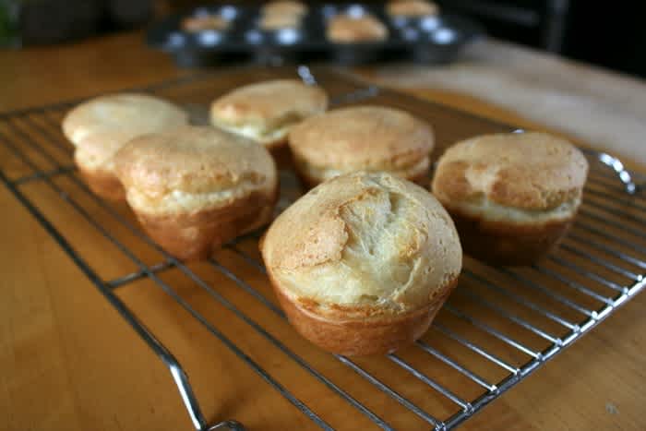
Along the camera's depth axis, how much farther is the spot at pixel <483, 217> than the baked pastry at <362, 263>?
Answer:
Approx. 54mm.
Of the spot at pixel <158, 263> and the spot at pixel <395, 308>, which lies nearer to the camera?
Answer:
The spot at pixel <395, 308>.
Calculate the distance from the spot at pixel <395, 308> to the baked pastry at <362, 263>.
Answer:
Approx. 20mm.
Distance of the spot at pixel <222, 195> from the lens?
Answer:
Approx. 372mm.
What distance separates the spot at pixel <158, 263> from the spot at pixel <483, 217>?
Answer:
Approx. 149mm.
